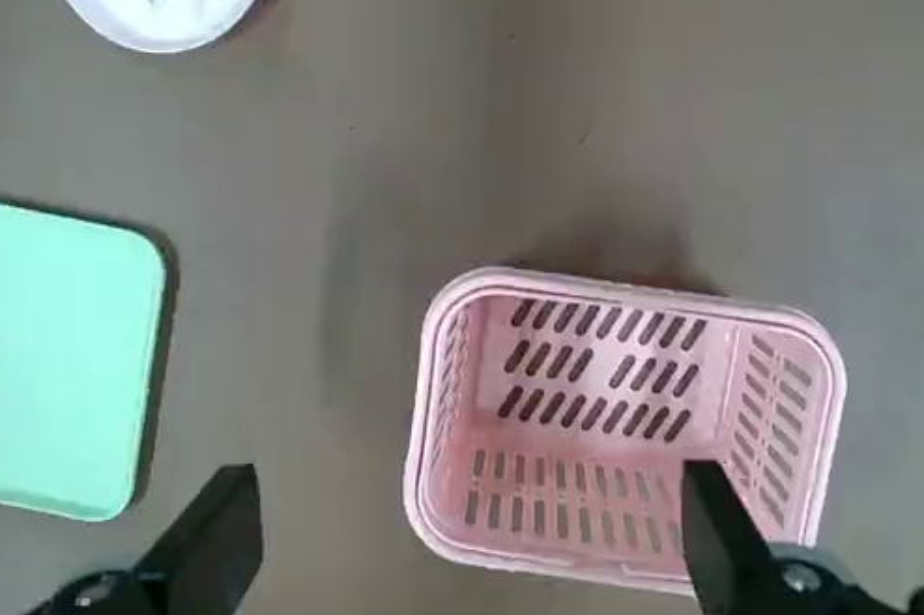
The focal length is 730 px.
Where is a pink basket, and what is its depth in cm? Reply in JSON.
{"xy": [571, 391], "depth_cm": 62.3}
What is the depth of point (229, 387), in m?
0.635
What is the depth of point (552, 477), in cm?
58.1
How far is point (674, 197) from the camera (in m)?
0.603
